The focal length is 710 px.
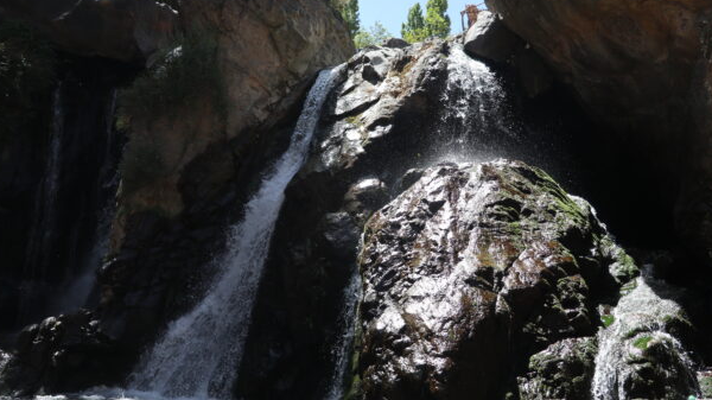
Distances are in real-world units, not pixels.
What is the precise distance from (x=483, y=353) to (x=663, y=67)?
5.95 metres

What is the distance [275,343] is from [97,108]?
981 cm

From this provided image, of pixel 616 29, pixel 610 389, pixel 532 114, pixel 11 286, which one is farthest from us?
pixel 11 286

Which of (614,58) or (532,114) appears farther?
(532,114)

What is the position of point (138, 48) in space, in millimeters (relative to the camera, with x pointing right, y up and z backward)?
(-5649, 3937, -18670)

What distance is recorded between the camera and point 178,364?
12615 mm

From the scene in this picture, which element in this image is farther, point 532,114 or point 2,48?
point 2,48

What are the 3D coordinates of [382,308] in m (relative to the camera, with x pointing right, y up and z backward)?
(0.35, -1.40, -9.21)

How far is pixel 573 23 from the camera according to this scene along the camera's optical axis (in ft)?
39.5

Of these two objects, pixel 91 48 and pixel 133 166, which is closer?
pixel 133 166

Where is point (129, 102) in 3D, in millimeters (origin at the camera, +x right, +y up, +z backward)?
(-4899, 2106, -15565)

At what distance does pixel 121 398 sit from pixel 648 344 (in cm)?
847

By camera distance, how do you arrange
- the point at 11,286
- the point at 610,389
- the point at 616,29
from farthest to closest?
the point at 11,286, the point at 616,29, the point at 610,389

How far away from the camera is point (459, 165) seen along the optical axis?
11010 millimetres

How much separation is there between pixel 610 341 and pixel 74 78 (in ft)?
51.2

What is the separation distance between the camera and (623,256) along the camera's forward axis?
10.3 m

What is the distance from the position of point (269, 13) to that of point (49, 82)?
5836 mm

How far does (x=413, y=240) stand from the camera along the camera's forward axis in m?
9.84

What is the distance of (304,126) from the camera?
15380 millimetres

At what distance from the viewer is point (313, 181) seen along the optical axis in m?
12.7

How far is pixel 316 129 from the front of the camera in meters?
14.5

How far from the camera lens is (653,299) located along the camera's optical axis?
927 cm

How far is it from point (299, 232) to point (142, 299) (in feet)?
12.0
